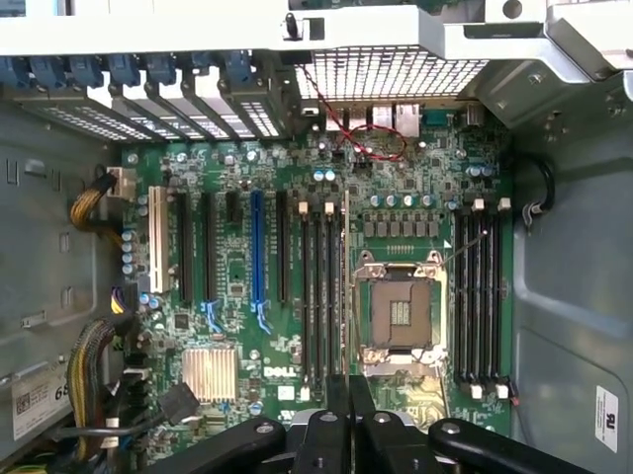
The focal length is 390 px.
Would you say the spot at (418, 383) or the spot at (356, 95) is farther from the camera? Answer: The spot at (418, 383).
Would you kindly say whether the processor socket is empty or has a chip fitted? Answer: The processor socket is empty.
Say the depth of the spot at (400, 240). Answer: Approximately 31.9 centimetres.
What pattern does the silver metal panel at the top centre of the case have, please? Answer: A grid of small holes
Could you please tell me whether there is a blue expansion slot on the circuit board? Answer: Yes, there is.
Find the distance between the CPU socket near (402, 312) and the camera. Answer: Approximately 32.0 centimetres.
